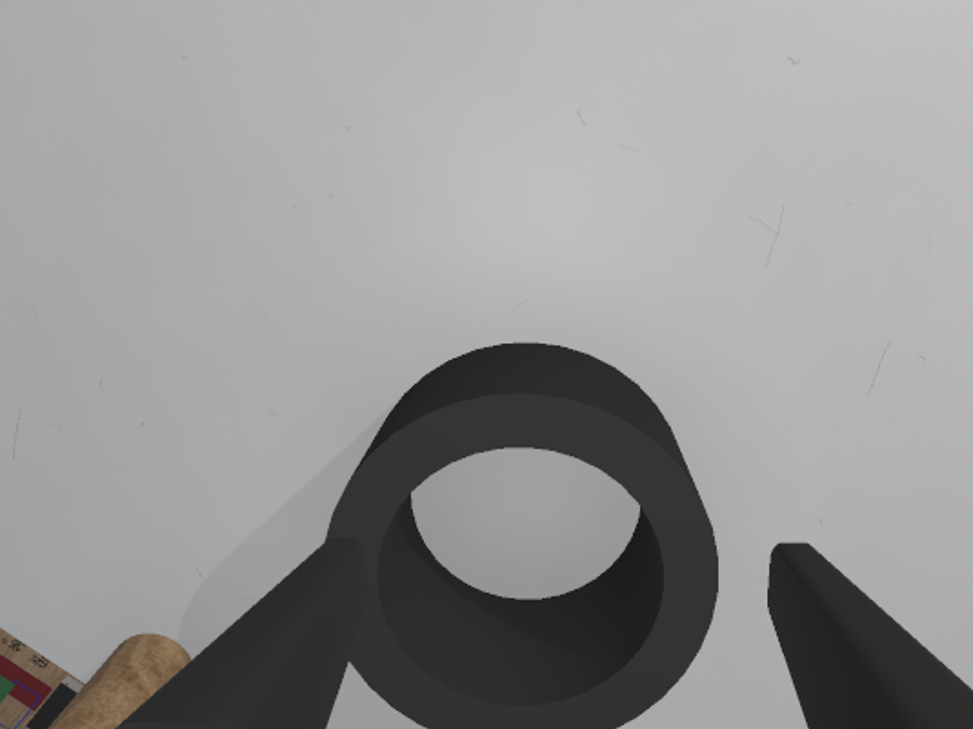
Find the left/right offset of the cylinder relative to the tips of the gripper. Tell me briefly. About 14 centimetres to the left, I think.
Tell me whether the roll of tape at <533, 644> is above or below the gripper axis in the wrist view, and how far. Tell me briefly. Looks like 8 centimetres down.
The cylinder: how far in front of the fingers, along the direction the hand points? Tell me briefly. 8 centimetres more.
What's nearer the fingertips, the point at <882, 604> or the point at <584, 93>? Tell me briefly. The point at <584, 93> is nearer.
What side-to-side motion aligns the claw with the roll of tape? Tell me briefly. Best guess: 1 centimetre to the left.
